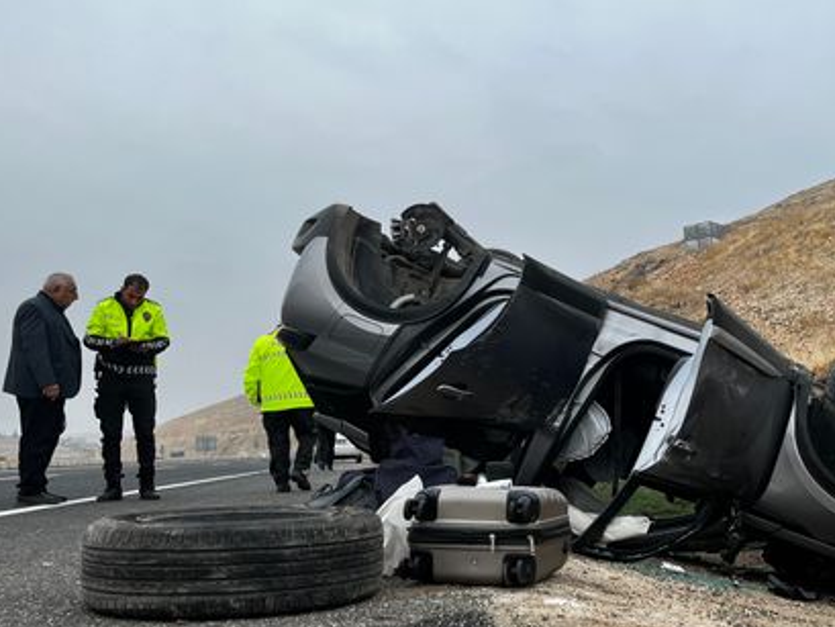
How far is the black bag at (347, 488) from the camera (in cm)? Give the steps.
Edge pixels: (310, 498), (377, 501)
Actual size ≈ 30.2 cm
Apparent size = √((377 - 310)² + (501 - 498)²) = 67 px
Focal length ≈ 1080 px
Depth = focal length × actual size / apparent size = 1080 × 30.2 / 67 = 486.8 cm
